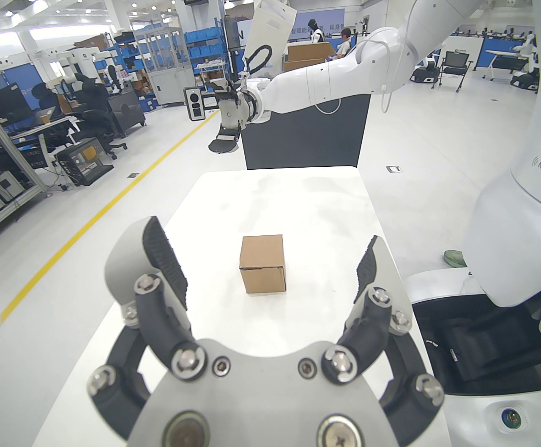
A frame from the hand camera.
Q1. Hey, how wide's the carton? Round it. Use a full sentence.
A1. The estimated width of the carton is 8 cm.

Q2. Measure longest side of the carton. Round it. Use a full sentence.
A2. The real-world length of the carton comes to approximately 11 cm.

